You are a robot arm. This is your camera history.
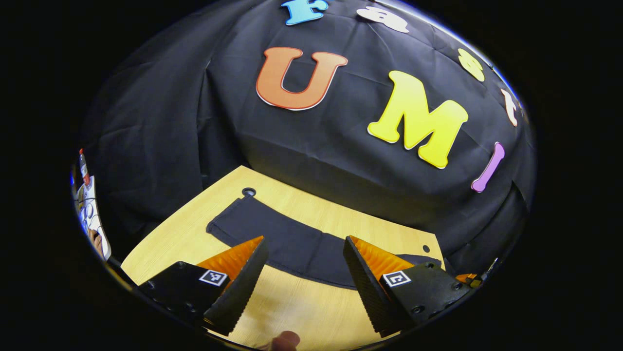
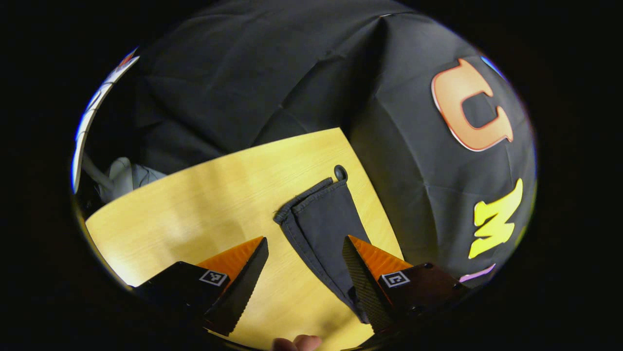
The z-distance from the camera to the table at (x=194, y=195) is eighteen centimetres.
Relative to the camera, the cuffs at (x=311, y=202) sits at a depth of thirty centimetres.
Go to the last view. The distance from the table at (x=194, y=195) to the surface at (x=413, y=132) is fifty-two centimetres.
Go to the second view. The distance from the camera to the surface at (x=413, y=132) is thirty-five centimetres.
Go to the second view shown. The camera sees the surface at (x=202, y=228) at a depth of seventeen centimetres.
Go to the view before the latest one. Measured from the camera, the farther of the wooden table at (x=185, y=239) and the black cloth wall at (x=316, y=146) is the black cloth wall.
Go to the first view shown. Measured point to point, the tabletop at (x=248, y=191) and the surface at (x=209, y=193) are fifteen centimetres apart.
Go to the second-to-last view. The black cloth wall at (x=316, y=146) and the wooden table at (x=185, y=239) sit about fifty-three centimetres from each other.
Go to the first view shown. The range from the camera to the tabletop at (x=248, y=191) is fifty-five centimetres.
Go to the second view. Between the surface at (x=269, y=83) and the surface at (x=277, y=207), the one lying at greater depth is the surface at (x=269, y=83).
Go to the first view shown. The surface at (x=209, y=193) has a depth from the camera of forty-seven centimetres.
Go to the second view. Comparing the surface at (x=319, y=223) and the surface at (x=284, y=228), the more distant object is the surface at (x=319, y=223).
